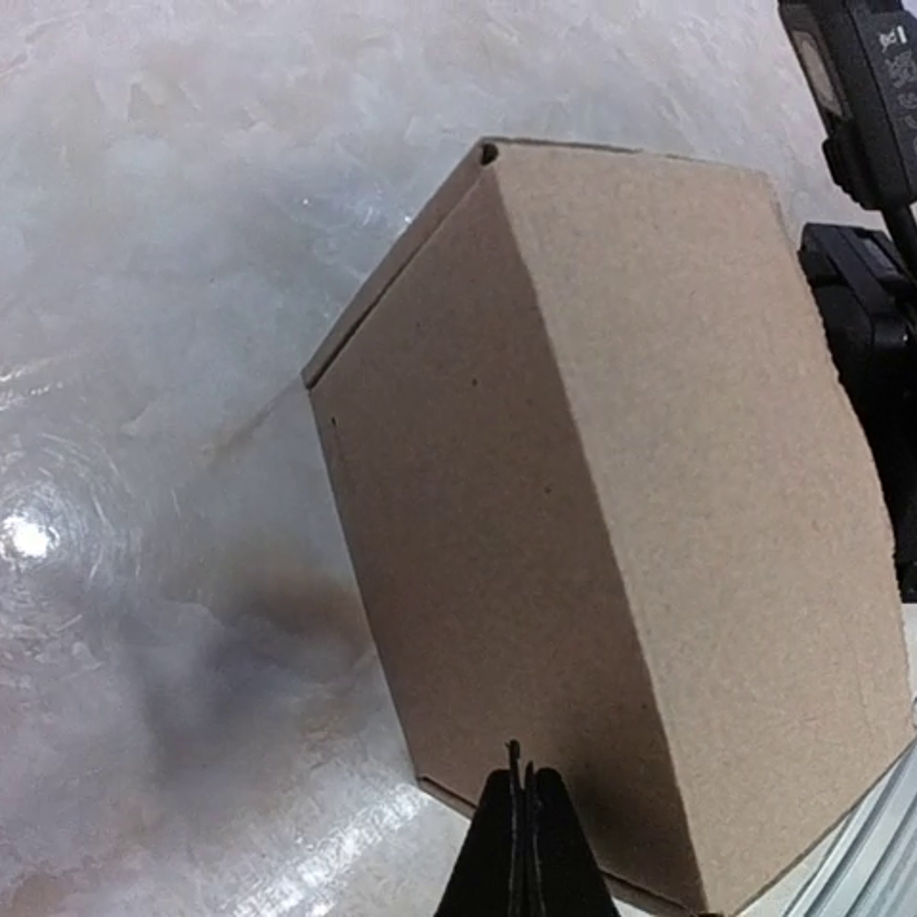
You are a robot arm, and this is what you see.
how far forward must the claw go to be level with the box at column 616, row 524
7 mm.
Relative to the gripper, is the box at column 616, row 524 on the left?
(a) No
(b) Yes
a
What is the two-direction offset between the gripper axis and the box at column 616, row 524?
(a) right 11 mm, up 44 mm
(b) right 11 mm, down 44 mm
a
